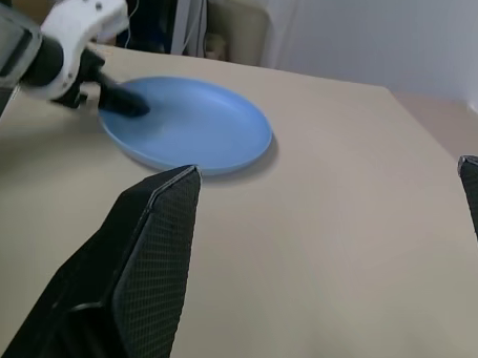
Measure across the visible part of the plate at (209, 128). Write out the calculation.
True size ≈ 19.4 cm
Opposite edges: (99, 116), (271, 135)
Size in the image = √((271 − 99)² + (135 − 116)²) = 173 px
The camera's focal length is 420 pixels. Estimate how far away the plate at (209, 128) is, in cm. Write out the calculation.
Distance from the camera = focal length × true size ÷ size in the image = 420 × 19.4 ÷ 173 = 47.1 cm
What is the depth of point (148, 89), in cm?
52.5
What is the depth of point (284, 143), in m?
0.552
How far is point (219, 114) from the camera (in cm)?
54.5
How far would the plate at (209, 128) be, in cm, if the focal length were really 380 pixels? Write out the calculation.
Distance from the camera = focal length × true size ÷ size in the image = 380 × 19.4 ÷ 173 = 42.6 cm
